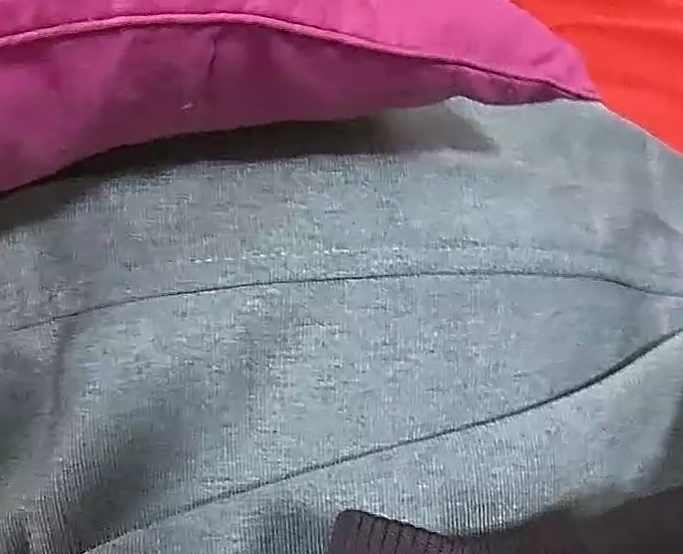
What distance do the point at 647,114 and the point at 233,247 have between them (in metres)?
0.362

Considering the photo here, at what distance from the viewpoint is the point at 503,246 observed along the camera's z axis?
0.219m

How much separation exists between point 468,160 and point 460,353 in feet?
0.253

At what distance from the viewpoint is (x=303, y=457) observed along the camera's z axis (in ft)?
0.603

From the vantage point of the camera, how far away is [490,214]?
8.79 inches

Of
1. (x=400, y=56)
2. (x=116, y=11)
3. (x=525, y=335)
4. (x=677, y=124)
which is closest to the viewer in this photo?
(x=116, y=11)

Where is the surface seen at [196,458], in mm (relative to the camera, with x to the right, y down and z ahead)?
(-45, 53, 177)

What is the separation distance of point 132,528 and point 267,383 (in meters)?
0.062

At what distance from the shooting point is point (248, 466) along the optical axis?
0.591 feet

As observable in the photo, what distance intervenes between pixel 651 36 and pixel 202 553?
48.5 cm

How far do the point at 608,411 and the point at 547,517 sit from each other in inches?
2.06

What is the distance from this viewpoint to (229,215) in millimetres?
195

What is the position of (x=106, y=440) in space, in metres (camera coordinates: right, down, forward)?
(-0.072, 0.046, 0.171)

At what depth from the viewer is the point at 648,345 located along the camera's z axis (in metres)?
0.241

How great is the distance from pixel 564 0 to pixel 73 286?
435 mm

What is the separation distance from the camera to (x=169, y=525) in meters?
0.162

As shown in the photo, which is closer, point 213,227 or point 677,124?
point 213,227

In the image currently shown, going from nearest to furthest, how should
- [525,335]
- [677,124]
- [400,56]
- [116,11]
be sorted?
1. [116,11]
2. [400,56]
3. [525,335]
4. [677,124]

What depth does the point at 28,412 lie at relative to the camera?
17.3 centimetres

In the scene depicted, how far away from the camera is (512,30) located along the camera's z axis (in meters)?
0.172

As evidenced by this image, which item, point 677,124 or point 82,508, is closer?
point 82,508

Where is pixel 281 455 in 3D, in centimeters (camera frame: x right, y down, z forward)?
(-1.9, 5.5, 18.3)
